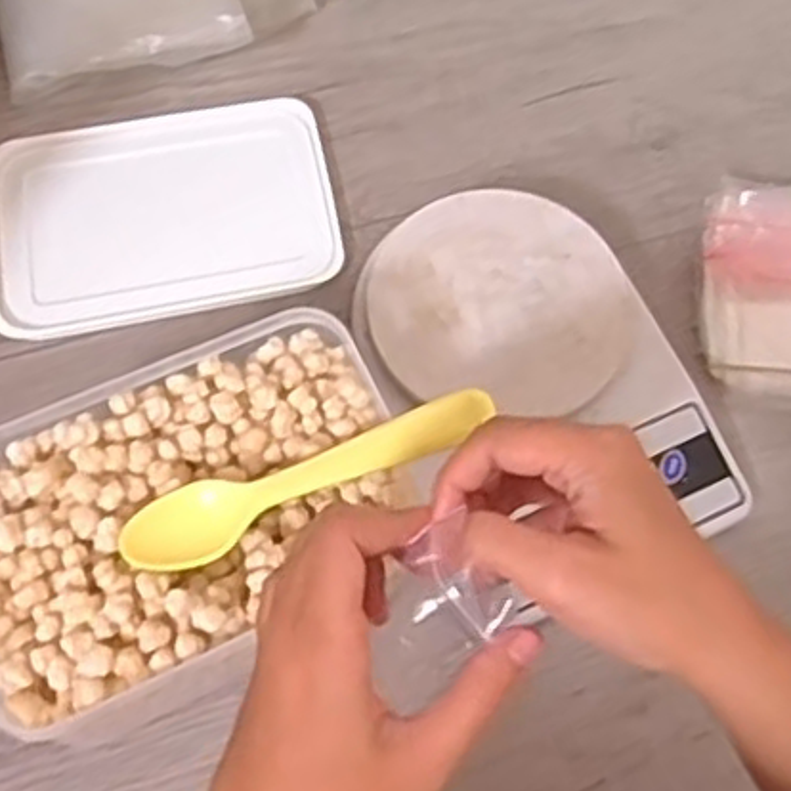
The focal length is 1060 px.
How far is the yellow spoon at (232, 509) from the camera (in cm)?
43.5
